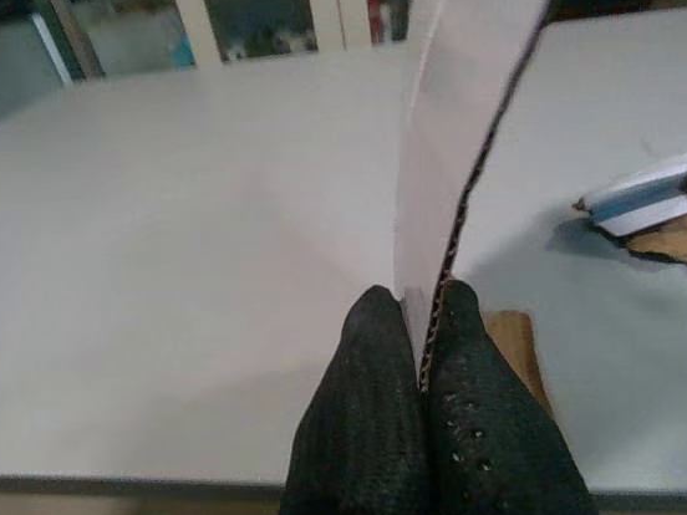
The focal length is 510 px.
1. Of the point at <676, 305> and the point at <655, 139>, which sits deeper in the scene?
the point at <655, 139>
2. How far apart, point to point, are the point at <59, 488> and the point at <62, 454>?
about 0.02 meters
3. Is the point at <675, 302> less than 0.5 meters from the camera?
yes
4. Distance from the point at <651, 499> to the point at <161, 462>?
about 0.19 meters
